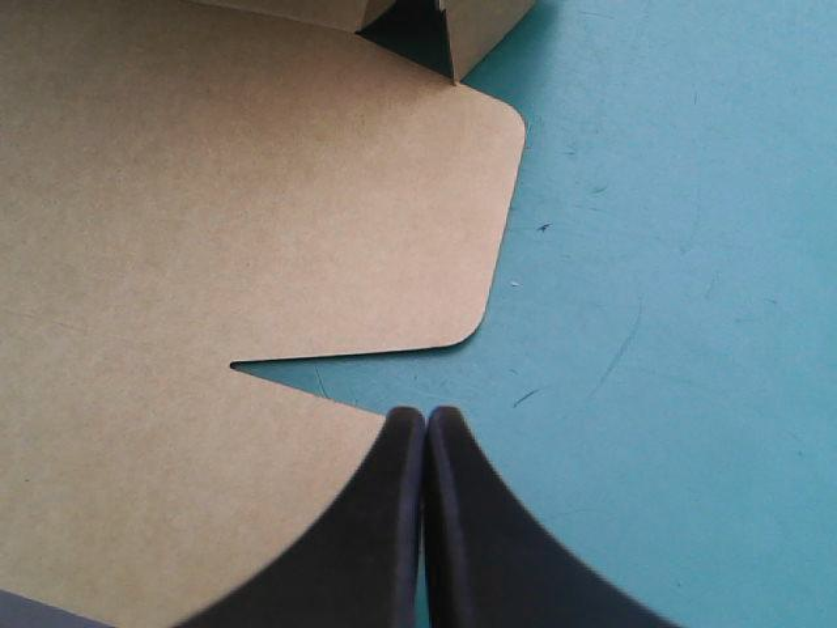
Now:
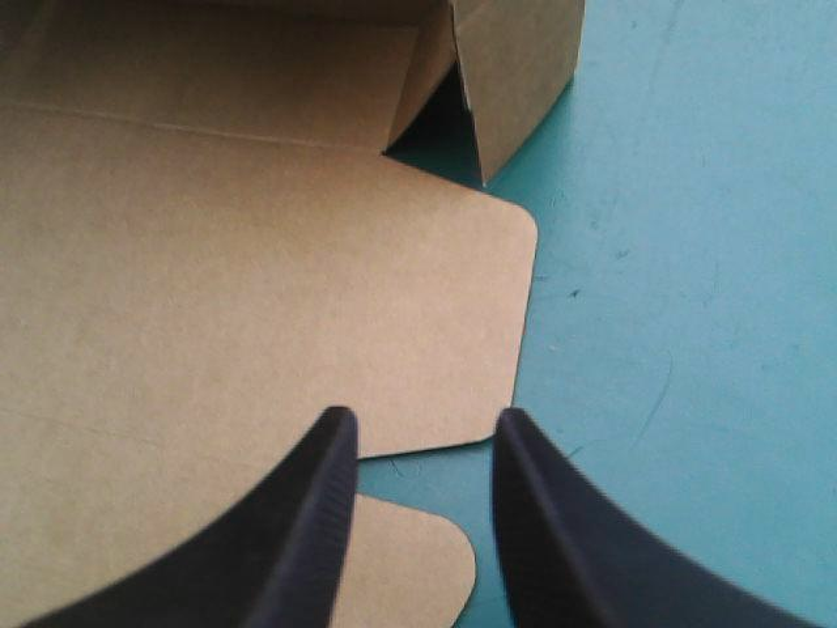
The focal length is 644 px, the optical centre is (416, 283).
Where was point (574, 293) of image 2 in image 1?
[543, 228]
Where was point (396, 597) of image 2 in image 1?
hidden
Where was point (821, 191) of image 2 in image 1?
[815, 142]
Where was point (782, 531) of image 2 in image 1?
[739, 493]
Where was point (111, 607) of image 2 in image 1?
on the gripper
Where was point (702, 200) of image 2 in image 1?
[690, 140]
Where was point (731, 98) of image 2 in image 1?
[731, 35]
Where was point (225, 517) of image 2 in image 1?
on the gripper
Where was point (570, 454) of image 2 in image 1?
[524, 397]
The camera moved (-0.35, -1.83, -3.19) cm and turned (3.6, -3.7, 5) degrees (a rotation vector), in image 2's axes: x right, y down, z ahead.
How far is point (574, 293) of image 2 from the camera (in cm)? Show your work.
Match in image 1: (543, 228)
Lens distortion: small
With the camera's turn undone = (543, 228) rotated by (-3.6, 3.7, -5) degrees = (583, 255)
Shift in y = 255 − 293 = -38 px
Pixels from centre = 255 − 283 = -28 px
Depth = (focal length × move down − pixels from centre × move ahead) ÷ shift = (644 × (-1.83) − (-28) × (-3.19)) ÷ (-38) = (-1178.52 − 89.32) ÷ (-38) = -1267.84 ÷ (-38) = 33.4 cm
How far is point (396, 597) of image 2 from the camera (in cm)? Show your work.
Match in image 1: hidden, so can't triangulate
Depth by eye ≈ 27.7 cm
